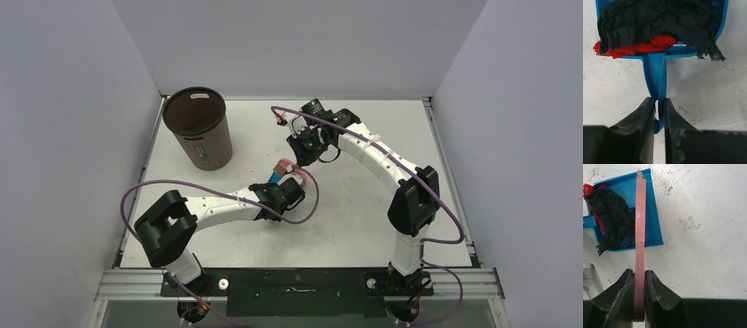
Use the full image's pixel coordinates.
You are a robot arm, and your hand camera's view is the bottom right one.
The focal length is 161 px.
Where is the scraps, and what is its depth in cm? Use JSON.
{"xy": [614, 219], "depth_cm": 26.6}
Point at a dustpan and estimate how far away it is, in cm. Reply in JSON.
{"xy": [652, 222], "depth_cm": 28.2}
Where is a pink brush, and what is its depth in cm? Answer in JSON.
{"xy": [639, 219], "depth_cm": 15.3}
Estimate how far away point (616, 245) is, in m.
0.278
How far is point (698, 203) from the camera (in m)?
0.267
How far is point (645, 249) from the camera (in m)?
0.303
